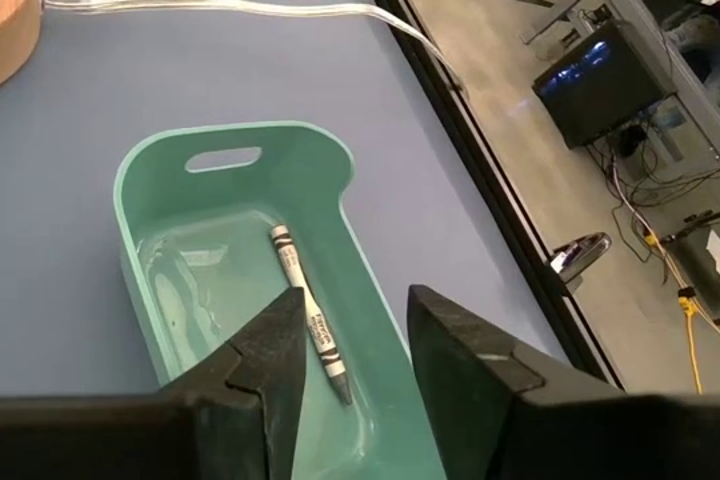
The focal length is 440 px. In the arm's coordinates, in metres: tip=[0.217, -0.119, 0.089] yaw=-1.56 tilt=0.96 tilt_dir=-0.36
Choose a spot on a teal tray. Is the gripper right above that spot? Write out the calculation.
Teal tray: pixel (156, 174)
Spot straight below the gripper: (232, 384)
Gap right in the image ≈ -0.050 m
Gap up in the image ≈ 0.062 m
Image right, in the arm's axes = (cos(yaw), sin(yaw)) = (cos(-1.56), sin(-1.56)) = (0.011, -1.000)
Image up, in the arm's axes = (-sin(yaw), cos(yaw)) = (1.000, 0.011)
Move = gap right × image right + gap up × image up = -0.050 × (0.011, -1.000) + 0.062 × (1.000, 0.011) = (0.061, 0.051) m
New position = tip + move = (0.217, -0.119) + (0.061, 0.051) = (0.278, -0.068) m
Distance to move = √(0.061² + 0.051²) = 0.080 m
Lined up (within 0.02 m)? 0.080 ≥ 0.02, so no
